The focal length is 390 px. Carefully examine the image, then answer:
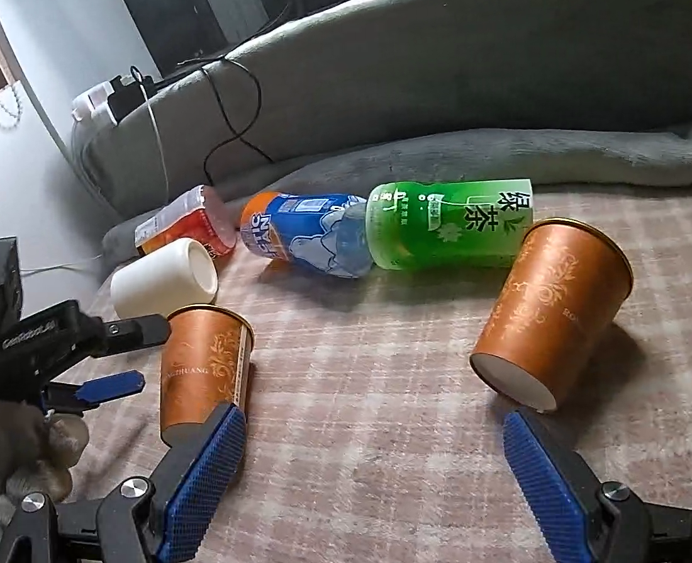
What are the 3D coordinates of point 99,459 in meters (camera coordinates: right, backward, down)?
(-0.222, -0.265, 0.151)

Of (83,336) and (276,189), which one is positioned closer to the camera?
(83,336)

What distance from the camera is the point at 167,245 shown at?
0.34 meters

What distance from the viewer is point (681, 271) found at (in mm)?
191

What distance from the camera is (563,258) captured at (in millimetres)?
164

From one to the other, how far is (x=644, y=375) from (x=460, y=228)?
145 mm

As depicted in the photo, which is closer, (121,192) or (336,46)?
(336,46)

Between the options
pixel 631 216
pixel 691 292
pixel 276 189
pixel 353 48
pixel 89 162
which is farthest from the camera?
pixel 89 162

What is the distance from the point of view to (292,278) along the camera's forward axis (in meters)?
0.34

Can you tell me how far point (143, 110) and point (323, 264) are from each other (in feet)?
1.17

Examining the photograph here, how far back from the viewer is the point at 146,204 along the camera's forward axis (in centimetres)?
54.5

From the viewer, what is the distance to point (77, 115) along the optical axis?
0.42 m

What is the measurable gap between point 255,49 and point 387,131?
0.17 m

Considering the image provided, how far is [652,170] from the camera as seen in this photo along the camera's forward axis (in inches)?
9.36

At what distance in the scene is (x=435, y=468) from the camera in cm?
17.6

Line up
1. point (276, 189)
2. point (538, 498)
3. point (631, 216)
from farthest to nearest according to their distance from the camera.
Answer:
1. point (276, 189)
2. point (631, 216)
3. point (538, 498)

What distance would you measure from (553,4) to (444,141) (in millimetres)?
170

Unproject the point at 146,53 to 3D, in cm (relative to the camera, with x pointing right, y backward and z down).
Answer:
(-43.9, -65.8, -50.0)

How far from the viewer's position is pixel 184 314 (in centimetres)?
24.2

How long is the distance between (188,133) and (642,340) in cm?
50.0

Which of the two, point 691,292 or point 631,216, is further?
point 631,216

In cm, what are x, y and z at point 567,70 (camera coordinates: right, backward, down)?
(19.3, -26.9, -19.4)

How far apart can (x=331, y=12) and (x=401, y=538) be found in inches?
16.09
